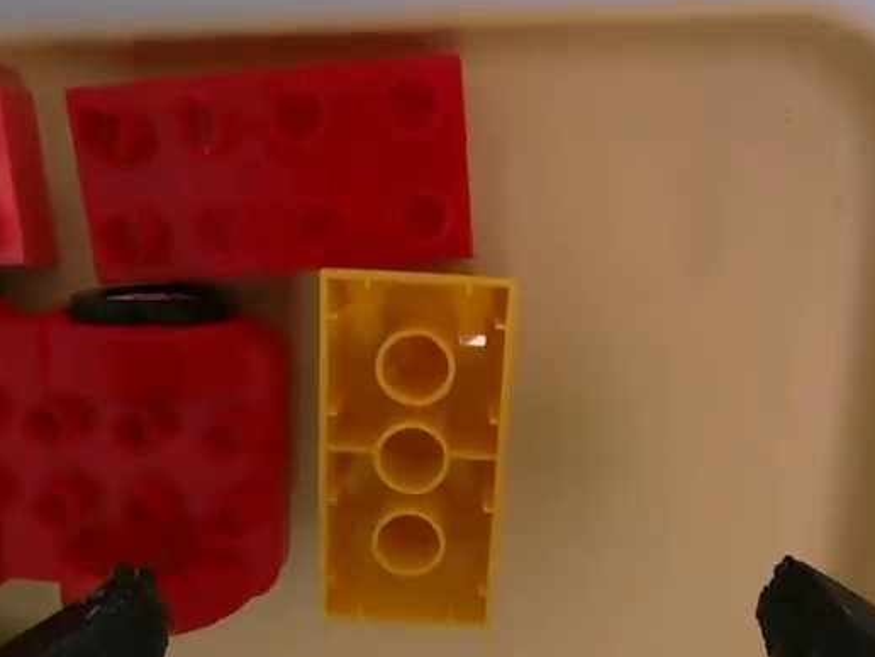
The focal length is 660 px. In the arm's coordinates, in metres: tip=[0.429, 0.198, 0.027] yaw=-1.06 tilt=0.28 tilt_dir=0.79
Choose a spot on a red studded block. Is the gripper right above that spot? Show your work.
Red studded block: at (324, 163)
Going straight down, the gripper lands at: (461, 528)
Error right in the image ≈ -0.022 m
Error up in the image ≈ 0.064 m
Image right, in the arm's axes = (cos(yaw), sin(yaw)) = (cos(-1.06), sin(-1.06)) = (0.489, -0.872)
Image up, in the arm's axes = (-sin(yaw), cos(yaw)) = (0.872, 0.489)
Move = error right × image right + error up × image up = -0.022 × (0.489, -0.872) + 0.064 × (0.872, 0.489) = (0.045, 0.050) m
New position = tip + move = (0.429, 0.198) + (0.045, 0.050) = (0.474, 0.248) m
Length of the move = √(0.045² + 0.050²) = 0.067 m
Lined up (within 0.02 m)? 0.067 ≥ 0.02, so no
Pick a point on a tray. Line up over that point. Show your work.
Tray: at (716, 187)
Going straight down, the gripper lands at: (461, 528)
Error right in the image ≈ 0.047 m
Error up in the image ≈ 0.061 m
Image right, in the arm's axes = (cos(yaw), sin(yaw)) = (cos(-1.06), sin(-1.06)) = (0.489, -0.872)
Image up, in the arm's axes = (-sin(yaw), cos(yaw)) = (0.872, 0.489)
Move = error right × image right + error up × image up = 0.047 × (0.489, -0.872) + 0.061 × (0.872, 0.489) = (0.076, -0.011) m
New position = tip + move = (0.429, 0.198) + (0.076, -0.011) = (0.505, 0.187) m
Length of the move = √(0.076² + (-0.011)²) = 0.077 m
Lined up before the move (within 0.02 m)? 0.077 ≥ 0.02, so no
